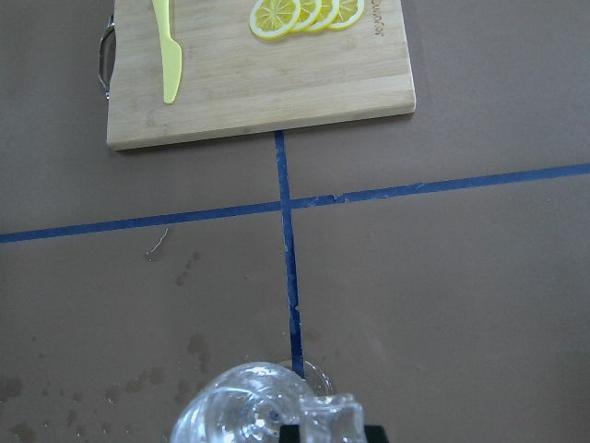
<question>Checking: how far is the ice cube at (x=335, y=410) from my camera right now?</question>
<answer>Approx. 16.7cm.</answer>
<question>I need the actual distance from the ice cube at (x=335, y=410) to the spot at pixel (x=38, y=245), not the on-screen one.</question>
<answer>Approx. 41.6cm.</answer>
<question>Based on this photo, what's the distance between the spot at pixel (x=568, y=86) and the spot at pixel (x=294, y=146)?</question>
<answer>Approx. 27.9cm.</answer>
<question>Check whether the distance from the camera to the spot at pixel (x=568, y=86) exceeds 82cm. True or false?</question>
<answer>False.</answer>
